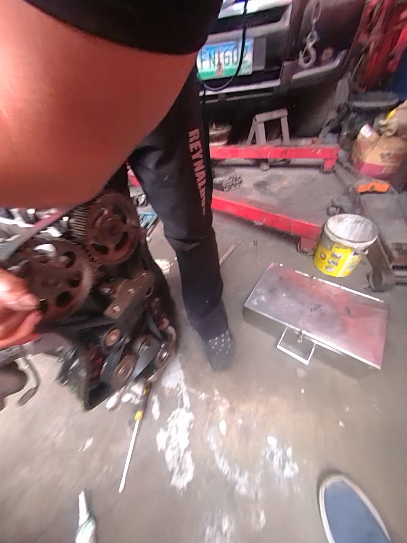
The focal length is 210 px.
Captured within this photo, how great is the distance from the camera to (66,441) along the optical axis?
0.628m

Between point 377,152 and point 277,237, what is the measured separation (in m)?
0.832

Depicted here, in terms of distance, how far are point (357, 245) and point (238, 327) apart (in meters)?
0.537

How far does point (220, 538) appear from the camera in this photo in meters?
0.479

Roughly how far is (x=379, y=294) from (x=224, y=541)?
945mm

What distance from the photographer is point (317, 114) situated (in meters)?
1.661

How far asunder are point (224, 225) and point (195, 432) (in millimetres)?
986

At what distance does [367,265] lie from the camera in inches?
36.82

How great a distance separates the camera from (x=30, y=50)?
0.100m

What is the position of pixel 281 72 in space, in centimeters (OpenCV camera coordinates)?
(47.0, -119.5, 125.4)

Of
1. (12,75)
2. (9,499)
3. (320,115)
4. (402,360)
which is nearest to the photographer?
(12,75)

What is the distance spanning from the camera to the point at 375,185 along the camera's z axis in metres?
1.095

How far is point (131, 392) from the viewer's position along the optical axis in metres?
0.508

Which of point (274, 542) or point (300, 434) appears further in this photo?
point (300, 434)

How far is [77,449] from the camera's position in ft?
2.014

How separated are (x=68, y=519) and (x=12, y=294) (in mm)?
704

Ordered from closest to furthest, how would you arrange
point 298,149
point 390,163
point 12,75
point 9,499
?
point 12,75
point 9,499
point 390,163
point 298,149

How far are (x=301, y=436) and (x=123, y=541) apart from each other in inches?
19.86

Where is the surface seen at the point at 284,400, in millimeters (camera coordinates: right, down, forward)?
(251, 399, 644)

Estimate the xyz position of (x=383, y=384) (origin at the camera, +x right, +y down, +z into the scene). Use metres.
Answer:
(0.561, 0.351, 0.650)

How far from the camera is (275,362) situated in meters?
0.710

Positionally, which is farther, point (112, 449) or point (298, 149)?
point (298, 149)
